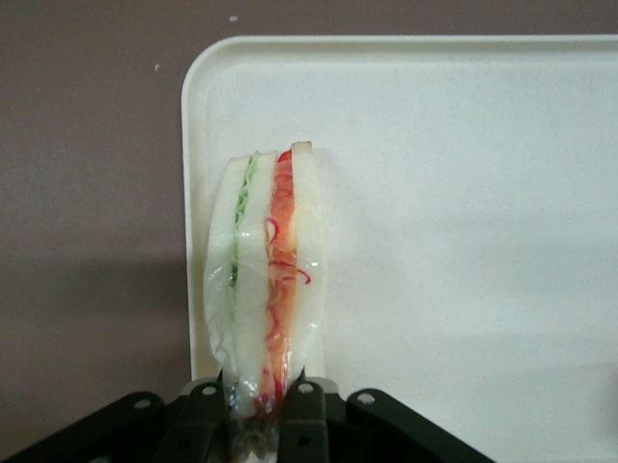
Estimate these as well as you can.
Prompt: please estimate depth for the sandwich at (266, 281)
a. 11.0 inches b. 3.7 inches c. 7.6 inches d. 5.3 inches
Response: d. 5.3 inches

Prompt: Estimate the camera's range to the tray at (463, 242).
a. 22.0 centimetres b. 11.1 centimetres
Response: a. 22.0 centimetres

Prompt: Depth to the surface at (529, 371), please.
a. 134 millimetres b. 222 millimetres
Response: b. 222 millimetres

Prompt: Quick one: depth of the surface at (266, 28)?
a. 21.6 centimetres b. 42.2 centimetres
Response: a. 21.6 centimetres

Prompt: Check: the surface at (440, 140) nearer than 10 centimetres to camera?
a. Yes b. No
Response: b. No

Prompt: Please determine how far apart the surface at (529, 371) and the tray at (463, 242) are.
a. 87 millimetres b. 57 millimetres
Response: a. 87 millimetres

